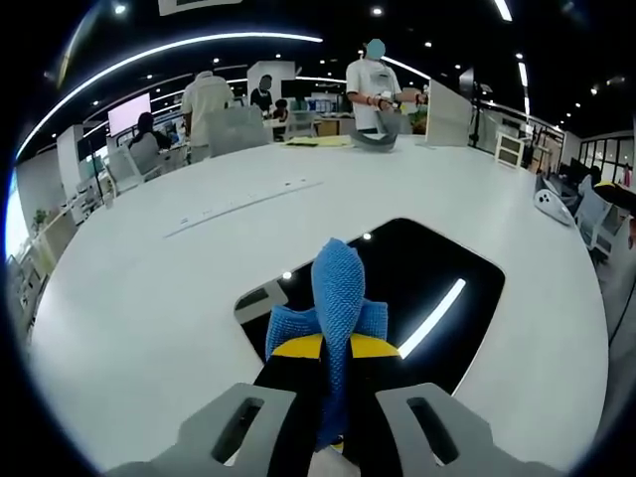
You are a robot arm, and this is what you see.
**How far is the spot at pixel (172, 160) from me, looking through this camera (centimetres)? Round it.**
166 centimetres

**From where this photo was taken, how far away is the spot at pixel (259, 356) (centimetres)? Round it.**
12 centimetres

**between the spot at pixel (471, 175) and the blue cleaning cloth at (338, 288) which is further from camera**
the spot at pixel (471, 175)

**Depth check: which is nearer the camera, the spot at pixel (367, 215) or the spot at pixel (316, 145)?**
the spot at pixel (367, 215)

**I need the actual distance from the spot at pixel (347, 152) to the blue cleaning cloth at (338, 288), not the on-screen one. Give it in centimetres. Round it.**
62 centimetres

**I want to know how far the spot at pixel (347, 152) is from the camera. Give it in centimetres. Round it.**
64 centimetres

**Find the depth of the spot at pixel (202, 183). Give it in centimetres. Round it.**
44 centimetres

